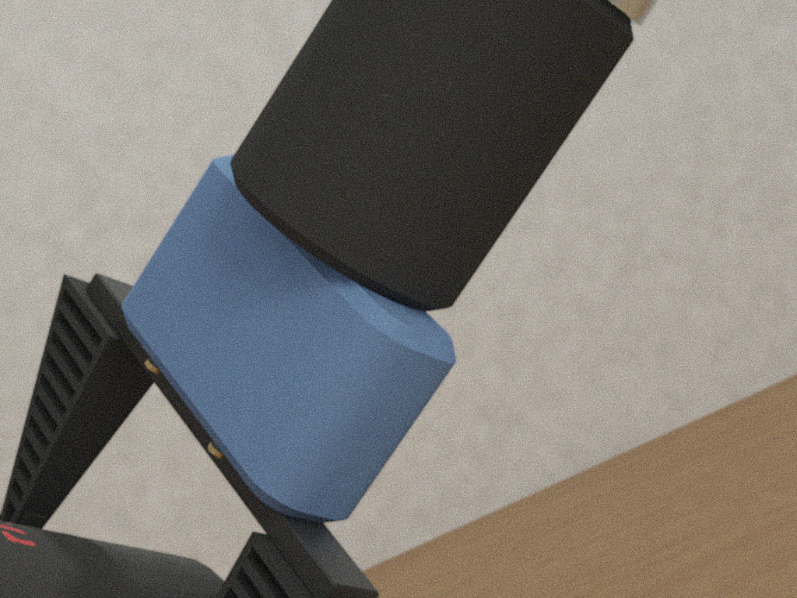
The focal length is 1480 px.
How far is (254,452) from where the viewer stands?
1.029 ft

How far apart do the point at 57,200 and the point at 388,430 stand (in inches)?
120.91

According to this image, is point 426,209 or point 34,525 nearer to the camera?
point 426,209

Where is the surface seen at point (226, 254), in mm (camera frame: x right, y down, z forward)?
(-39, -10, 338)

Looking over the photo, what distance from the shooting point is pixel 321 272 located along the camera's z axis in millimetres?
316

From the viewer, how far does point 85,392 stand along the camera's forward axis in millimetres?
371

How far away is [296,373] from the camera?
1.022 feet

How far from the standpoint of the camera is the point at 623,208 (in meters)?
3.892

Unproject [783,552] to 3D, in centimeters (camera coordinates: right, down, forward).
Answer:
(78.6, 51.8, 301.6)

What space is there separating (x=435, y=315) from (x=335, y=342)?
3373mm

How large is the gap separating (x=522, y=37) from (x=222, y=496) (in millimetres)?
3243

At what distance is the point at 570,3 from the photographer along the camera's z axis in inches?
11.67

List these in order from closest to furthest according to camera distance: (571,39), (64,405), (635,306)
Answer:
1. (571,39)
2. (64,405)
3. (635,306)

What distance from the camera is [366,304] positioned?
30.6cm

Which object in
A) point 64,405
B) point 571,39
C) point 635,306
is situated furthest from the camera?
point 635,306

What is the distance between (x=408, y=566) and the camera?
11.690 ft

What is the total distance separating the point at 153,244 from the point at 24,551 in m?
3.081

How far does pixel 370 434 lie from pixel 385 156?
5.9 centimetres

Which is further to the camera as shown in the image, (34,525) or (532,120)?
(34,525)

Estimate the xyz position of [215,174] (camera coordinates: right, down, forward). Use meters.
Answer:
(-0.043, -0.029, 0.349)

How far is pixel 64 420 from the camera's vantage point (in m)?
0.374

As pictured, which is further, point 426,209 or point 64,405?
point 64,405

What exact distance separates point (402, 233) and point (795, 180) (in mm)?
3985
